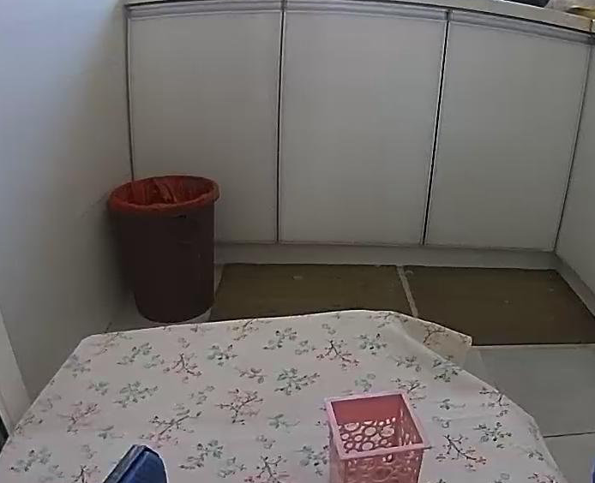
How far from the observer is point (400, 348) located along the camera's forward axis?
672mm

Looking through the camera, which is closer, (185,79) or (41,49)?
(41,49)

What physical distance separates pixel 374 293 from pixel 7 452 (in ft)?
3.272

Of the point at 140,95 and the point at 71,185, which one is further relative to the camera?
the point at 140,95

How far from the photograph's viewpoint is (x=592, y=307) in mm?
1224

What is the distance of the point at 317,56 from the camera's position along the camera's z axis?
1.226m

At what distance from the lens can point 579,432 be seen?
2.775ft

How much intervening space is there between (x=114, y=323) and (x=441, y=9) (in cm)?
108.0

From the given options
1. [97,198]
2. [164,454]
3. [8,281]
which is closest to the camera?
[164,454]

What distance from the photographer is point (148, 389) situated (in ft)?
2.003

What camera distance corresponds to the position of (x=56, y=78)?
2.921 feet

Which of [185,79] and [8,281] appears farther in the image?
[185,79]

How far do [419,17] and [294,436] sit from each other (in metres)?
1.027

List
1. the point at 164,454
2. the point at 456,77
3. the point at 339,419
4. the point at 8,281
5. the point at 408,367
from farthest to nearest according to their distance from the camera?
1. the point at 456,77
2. the point at 8,281
3. the point at 408,367
4. the point at 164,454
5. the point at 339,419

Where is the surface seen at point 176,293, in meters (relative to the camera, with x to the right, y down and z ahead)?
(-0.281, 0.114, 1.197)

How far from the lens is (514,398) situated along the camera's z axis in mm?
947

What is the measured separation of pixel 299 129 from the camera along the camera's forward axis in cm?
130.4

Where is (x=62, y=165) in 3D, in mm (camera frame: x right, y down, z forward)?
(-461, -156, 954)

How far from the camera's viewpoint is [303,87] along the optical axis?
4.131 ft

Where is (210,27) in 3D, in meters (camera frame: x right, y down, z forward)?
(-0.223, -0.519, 1.205)

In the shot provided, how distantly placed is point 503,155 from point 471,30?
34.3cm

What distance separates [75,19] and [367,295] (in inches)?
37.32

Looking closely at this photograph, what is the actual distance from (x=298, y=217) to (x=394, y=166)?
0.933ft
